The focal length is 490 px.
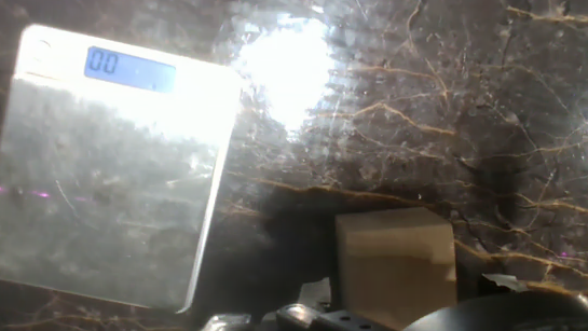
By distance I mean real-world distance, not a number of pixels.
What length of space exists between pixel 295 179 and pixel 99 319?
12.6cm

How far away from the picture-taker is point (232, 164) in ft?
0.842

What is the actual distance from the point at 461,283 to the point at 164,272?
15.8cm

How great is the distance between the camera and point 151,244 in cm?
24.7

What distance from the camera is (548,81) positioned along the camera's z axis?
25.7 cm

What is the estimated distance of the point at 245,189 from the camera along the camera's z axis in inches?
10.14

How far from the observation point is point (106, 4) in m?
0.252

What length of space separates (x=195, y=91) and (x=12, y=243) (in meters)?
0.115

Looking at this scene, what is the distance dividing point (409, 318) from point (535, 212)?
0.104 metres

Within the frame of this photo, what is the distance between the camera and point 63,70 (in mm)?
244

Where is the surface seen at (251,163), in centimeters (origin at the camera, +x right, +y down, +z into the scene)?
(-2.2, -0.1, 25.7)

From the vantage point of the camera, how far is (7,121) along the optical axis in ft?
0.799

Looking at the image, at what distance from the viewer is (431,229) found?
0.692ft

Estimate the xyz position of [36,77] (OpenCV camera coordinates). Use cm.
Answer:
(-12.4, -4.2, 24.4)

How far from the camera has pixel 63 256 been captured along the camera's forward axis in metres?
0.245

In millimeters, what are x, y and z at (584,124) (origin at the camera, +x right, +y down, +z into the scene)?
(157, -22, 258)

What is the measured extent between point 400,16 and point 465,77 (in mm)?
47

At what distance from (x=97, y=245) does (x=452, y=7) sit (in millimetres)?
217
